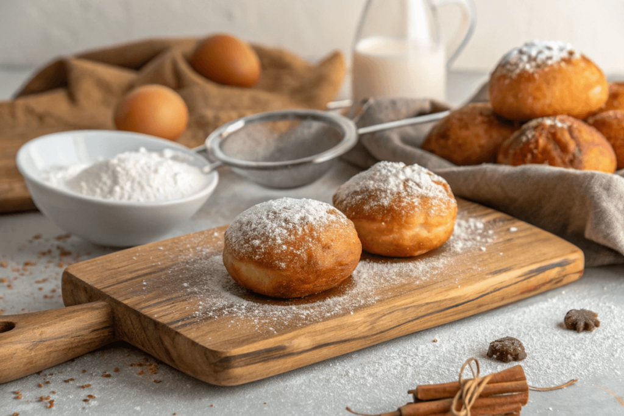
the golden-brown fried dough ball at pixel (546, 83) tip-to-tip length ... 7.8 centimetres
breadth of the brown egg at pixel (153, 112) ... 4.0 centimetres
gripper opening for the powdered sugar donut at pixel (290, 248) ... 7.3 centimetres
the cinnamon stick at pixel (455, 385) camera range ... 44.7 centimetres
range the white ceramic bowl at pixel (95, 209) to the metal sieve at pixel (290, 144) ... 18.9 centimetres
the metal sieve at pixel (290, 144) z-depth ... 70.9 centimetres
